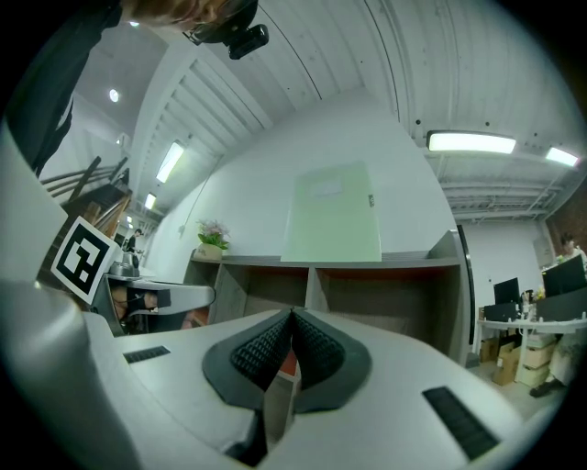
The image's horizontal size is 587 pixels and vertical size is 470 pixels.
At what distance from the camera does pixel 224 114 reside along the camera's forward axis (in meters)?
1.39

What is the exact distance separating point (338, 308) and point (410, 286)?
0.18 m

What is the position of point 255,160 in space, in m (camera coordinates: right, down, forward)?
(-0.322, -0.615, 1.058)

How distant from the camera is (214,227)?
22.71 inches

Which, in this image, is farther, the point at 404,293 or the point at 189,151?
the point at 189,151

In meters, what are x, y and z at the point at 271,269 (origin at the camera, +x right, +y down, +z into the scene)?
(-0.058, 0.094, 0.355)

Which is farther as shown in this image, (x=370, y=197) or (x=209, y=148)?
(x=209, y=148)

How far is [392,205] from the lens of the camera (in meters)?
0.36

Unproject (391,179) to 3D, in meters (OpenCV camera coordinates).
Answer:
(0.332, -0.186, 0.400)

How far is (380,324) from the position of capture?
0.806ft

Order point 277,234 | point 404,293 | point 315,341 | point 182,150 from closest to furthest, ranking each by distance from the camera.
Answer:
1. point 315,341
2. point 404,293
3. point 277,234
4. point 182,150

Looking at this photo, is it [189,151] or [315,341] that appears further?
[189,151]

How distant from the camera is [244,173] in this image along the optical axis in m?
1.03

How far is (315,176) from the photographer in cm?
44.5

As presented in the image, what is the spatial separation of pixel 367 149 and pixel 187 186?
355.6cm

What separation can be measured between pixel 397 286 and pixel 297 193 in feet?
1.27

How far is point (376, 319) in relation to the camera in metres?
0.25

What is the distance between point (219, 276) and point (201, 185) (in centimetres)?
206.8

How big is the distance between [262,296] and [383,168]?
63.0 cm

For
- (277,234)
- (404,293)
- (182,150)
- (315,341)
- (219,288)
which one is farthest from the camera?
(182,150)

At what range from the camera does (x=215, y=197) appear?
3.818 feet

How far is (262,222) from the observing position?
0.62 metres

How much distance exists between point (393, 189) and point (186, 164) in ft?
10.52
